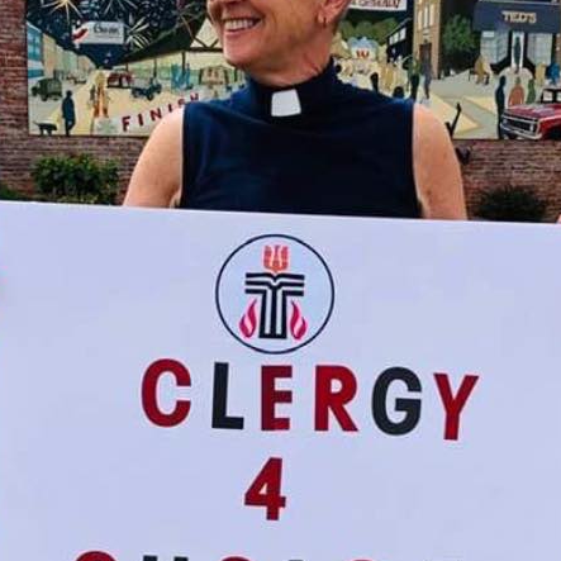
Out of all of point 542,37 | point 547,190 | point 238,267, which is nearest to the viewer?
point 238,267

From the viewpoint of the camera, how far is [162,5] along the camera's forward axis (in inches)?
447

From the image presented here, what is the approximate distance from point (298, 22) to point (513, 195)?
9685 millimetres

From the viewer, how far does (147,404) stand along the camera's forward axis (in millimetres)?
1564

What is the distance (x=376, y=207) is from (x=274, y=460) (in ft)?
1.36

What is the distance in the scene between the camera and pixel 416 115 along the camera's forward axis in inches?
65.0

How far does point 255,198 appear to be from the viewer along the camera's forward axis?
5.29ft

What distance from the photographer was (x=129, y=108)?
1220 centimetres

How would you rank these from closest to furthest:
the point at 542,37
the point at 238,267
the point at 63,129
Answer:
the point at 238,267 → the point at 63,129 → the point at 542,37

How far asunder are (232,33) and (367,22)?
10.1 m

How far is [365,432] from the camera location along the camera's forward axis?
1.55m

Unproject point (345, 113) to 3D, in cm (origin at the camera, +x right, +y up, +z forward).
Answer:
(10, 26, 164)

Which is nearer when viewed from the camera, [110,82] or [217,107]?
[217,107]

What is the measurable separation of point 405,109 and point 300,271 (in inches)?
12.8

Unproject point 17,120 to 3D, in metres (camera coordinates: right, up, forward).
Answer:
(-2.71, 1.64, 11.15)

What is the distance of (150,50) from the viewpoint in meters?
11.6

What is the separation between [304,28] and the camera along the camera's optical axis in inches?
63.9

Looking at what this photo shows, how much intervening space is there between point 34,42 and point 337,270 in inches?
397

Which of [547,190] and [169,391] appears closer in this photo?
[169,391]

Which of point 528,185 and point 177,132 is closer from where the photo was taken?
point 177,132

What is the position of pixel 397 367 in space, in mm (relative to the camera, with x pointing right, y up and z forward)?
(170, -127, 1540)

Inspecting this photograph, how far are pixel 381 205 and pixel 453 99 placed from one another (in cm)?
1360

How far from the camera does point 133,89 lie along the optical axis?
38.3ft
